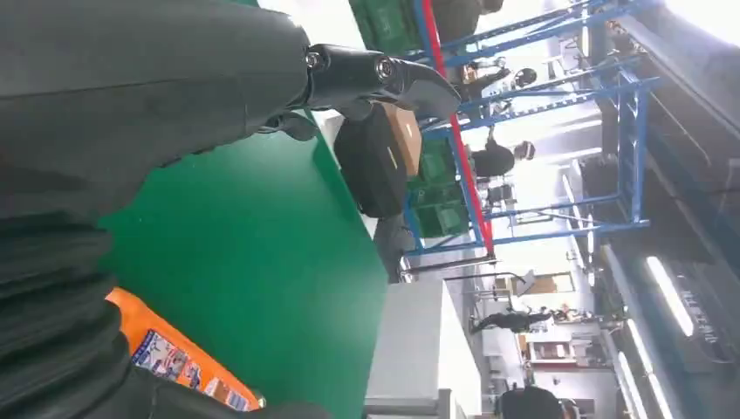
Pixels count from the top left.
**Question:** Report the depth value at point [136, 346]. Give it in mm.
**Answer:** 313 mm

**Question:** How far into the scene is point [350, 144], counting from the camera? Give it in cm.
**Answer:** 86.0 cm

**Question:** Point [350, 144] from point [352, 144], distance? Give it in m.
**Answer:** 0.006 m

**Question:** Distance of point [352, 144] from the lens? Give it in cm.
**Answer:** 85.8 cm

